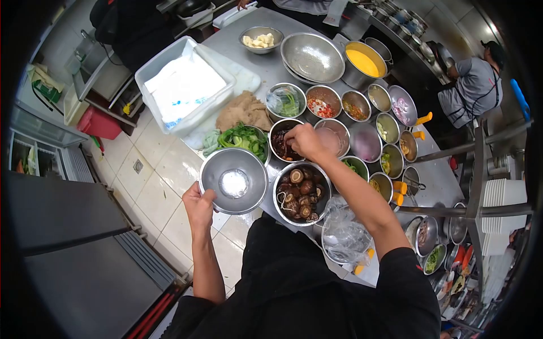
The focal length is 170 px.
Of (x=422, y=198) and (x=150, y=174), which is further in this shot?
(x=150, y=174)

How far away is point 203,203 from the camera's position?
320 mm

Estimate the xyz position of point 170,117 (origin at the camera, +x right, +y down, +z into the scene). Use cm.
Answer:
(-31.0, -14.6, 44.8)

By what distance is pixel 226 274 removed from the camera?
45.83 inches

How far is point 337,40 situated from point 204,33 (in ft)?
3.842

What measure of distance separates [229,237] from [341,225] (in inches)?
40.43

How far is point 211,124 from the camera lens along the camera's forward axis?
0.519 m

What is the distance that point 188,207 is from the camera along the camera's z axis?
0.322 m

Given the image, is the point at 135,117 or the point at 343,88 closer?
the point at 343,88

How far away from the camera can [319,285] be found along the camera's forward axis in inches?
9.98

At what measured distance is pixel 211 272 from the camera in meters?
0.323

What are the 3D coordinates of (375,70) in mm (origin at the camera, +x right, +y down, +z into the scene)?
(429, -398, 551)

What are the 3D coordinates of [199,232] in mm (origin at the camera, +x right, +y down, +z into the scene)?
(-150, 137, 315)

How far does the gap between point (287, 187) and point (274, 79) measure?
394 mm

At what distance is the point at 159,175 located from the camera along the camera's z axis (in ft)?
4.021

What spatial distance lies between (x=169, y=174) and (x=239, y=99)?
109.0cm

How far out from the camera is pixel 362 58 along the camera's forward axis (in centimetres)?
55.7

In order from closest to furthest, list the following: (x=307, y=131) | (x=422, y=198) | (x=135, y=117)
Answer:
(x=307, y=131)
(x=422, y=198)
(x=135, y=117)

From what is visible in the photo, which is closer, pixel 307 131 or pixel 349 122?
pixel 307 131

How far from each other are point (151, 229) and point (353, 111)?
1.638 m

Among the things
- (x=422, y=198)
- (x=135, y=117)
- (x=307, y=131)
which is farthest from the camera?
(x=135, y=117)

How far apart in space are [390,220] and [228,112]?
20.04 inches

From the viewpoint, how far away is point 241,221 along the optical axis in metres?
1.277
